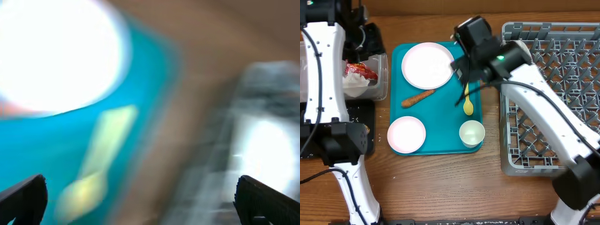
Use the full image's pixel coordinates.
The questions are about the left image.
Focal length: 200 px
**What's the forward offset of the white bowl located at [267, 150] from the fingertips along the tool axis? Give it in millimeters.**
208

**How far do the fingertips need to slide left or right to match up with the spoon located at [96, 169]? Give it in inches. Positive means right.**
-2.5

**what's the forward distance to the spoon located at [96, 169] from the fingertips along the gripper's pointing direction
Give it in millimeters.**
155

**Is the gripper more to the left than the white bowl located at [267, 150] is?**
Yep

